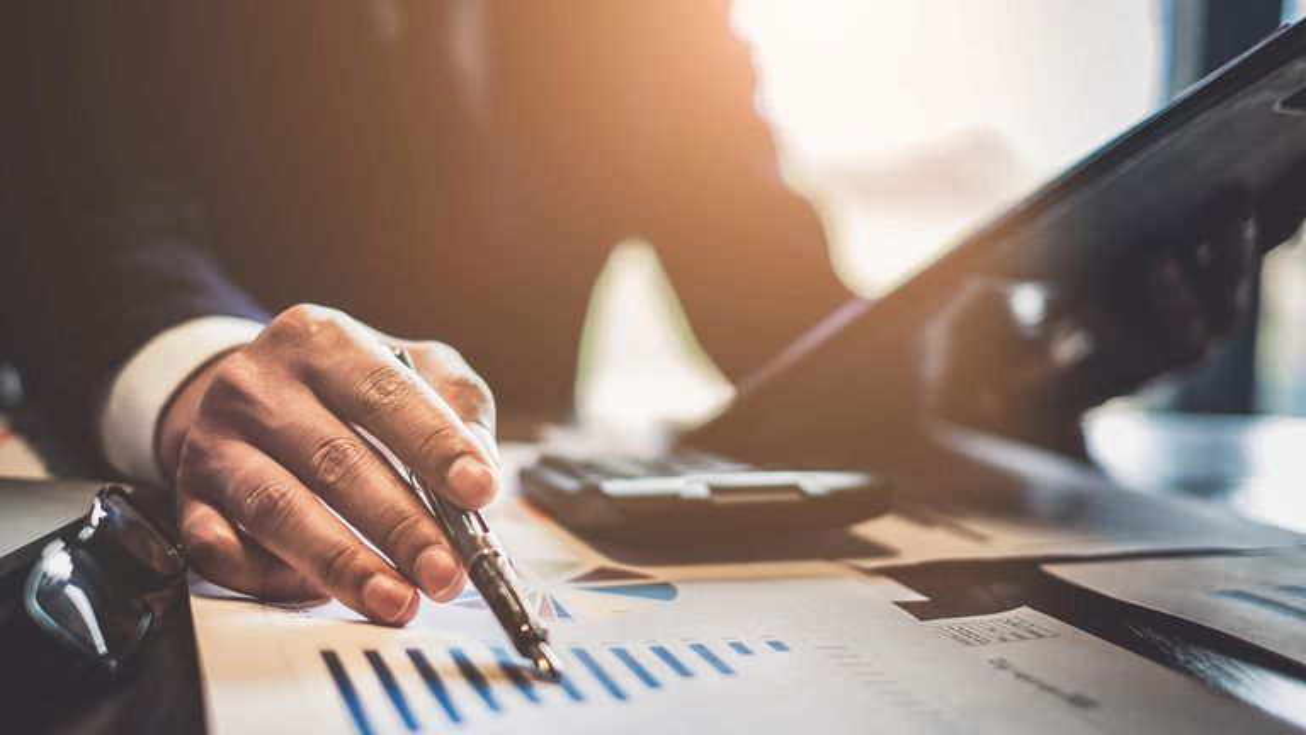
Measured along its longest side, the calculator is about 16.0 cm.
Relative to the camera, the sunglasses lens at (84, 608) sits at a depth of 36.7 cm.
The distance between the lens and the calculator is 51.6 cm.
